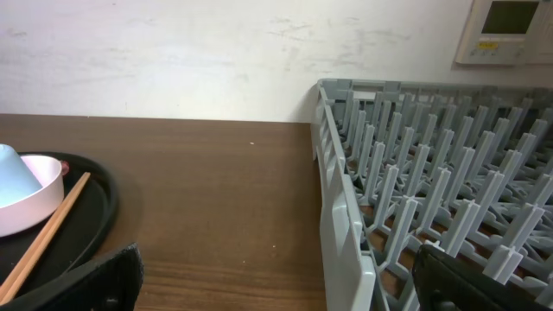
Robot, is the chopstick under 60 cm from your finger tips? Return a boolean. true
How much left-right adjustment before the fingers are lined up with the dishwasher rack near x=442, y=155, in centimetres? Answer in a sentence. The lateral shift required before the jaws line up with the dishwasher rack is 24.1 cm to the right.
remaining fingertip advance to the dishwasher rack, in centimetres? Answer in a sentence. Counting only the direction the gripper points, the dishwasher rack is ahead of the jaw tips by 29.5 cm.
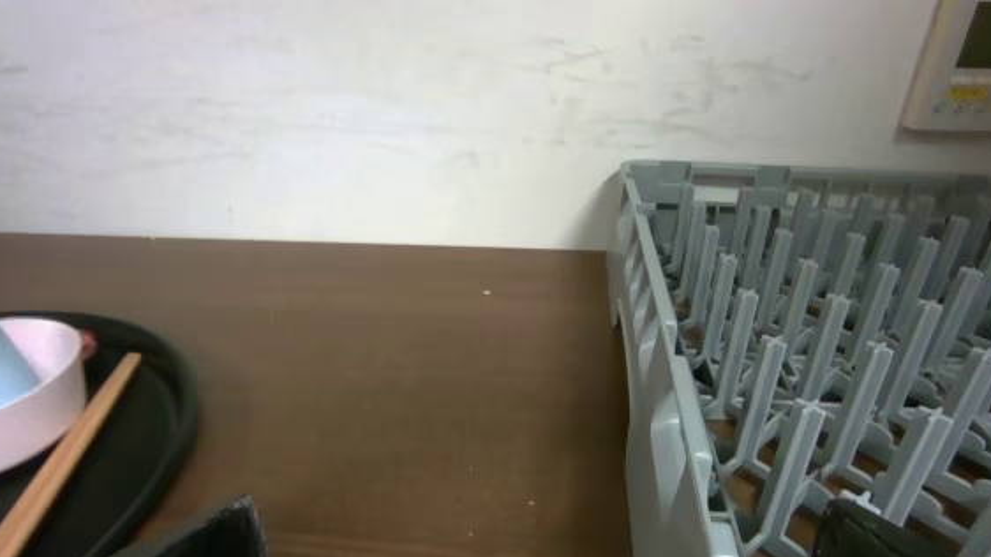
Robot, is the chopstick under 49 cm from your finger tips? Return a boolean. true
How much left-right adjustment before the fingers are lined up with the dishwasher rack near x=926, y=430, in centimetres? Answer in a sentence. The lateral shift required before the jaws line up with the dishwasher rack is 16.6 cm to the right.
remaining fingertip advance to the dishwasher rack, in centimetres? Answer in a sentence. Counting only the direction the gripper points, the dishwasher rack is ahead of the jaw tips by 12.7 cm.
